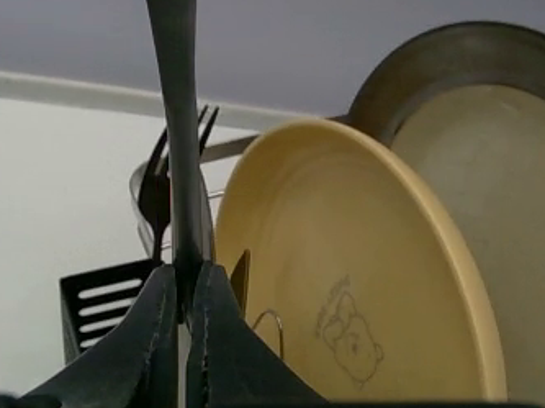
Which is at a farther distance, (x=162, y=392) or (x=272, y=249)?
(x=272, y=249)

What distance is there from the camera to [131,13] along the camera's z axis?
563mm

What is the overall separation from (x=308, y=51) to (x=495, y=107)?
30.8 centimetres

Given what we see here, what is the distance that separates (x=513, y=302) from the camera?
303mm

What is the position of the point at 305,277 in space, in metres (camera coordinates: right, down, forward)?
(0.015, 0.036, 0.320)

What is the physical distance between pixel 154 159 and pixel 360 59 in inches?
13.21

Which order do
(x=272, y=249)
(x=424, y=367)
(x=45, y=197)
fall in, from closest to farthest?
(x=424, y=367) → (x=272, y=249) → (x=45, y=197)

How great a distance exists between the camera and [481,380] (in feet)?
0.647

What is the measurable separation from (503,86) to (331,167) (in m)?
0.079

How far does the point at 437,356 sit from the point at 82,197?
341 mm

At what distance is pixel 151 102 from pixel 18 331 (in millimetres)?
263

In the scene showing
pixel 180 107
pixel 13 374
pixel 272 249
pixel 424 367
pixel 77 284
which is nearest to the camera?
pixel 180 107

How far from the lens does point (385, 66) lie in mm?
325

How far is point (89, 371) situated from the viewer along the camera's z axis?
0.086 metres

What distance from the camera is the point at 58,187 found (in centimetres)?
50.9

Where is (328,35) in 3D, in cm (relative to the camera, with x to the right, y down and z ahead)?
(4.7, -14.5, 56.1)

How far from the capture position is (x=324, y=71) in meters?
0.588

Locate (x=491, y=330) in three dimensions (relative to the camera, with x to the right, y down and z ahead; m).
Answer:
(0.066, 0.038, 0.203)

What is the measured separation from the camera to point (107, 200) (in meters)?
0.506

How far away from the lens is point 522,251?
295mm

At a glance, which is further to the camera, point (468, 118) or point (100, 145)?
point (100, 145)

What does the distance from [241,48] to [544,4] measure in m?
0.247

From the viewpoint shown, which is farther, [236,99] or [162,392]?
[236,99]
